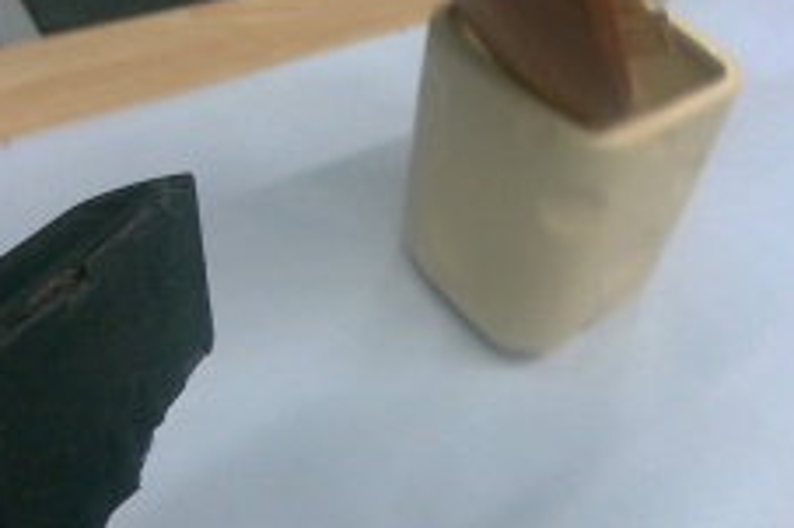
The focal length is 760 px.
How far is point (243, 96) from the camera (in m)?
0.365
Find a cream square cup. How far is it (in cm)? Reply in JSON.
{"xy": [550, 197], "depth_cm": 22.4}
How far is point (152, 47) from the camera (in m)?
0.401
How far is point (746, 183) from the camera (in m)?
0.386
